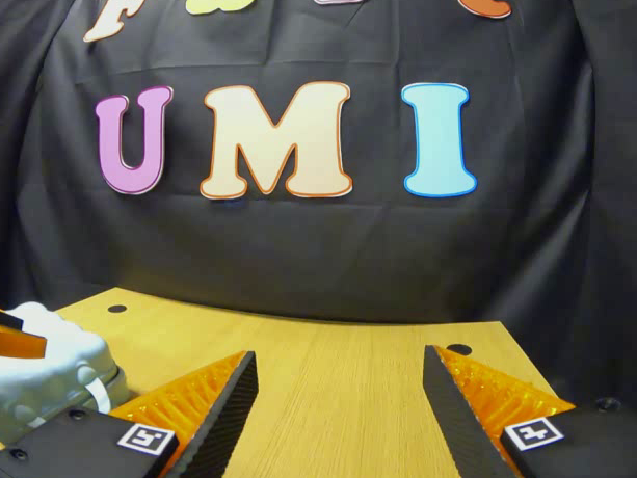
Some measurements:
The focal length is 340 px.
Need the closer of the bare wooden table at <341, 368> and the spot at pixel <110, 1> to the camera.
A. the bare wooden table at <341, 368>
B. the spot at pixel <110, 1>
A
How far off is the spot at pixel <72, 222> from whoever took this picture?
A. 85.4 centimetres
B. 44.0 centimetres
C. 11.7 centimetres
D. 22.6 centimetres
A
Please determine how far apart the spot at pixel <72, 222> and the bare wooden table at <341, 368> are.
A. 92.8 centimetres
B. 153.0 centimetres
A
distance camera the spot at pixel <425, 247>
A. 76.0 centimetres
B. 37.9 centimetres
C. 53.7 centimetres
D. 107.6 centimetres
A
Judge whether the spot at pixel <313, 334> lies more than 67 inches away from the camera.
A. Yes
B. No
B
